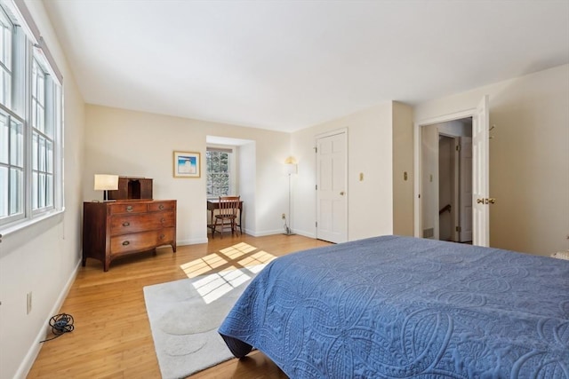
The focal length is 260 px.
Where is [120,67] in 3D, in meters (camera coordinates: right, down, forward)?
(-1.77, -1.32, 2.78)

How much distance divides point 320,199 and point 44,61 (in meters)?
4.30

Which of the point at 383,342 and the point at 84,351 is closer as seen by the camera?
the point at 383,342

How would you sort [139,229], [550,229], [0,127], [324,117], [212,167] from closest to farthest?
[0,127] < [550,229] < [139,229] < [324,117] < [212,167]

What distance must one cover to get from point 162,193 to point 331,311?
13.9 ft

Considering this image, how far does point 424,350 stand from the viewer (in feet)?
2.39

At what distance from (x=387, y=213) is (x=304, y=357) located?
125 inches

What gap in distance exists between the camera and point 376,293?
3.18 feet

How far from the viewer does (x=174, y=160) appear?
4617mm

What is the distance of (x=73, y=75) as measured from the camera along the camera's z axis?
9.69ft

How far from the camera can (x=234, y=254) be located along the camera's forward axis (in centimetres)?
406

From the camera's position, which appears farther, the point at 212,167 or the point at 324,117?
the point at 212,167

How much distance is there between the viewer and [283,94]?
355 cm

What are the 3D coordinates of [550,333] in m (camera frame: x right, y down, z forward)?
(0.70, 0.38, 0.67)

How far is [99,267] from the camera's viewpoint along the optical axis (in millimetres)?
3383

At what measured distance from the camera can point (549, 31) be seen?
216 centimetres

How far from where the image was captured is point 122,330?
75.6 inches

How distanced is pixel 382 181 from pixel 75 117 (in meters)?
4.22

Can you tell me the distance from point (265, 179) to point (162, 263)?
2776 mm

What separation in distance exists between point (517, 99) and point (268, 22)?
3095 mm

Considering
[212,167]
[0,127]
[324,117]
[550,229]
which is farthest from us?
[212,167]

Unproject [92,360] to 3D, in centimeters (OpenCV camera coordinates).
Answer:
(-119, 106, 159)

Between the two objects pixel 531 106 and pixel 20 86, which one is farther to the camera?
pixel 531 106
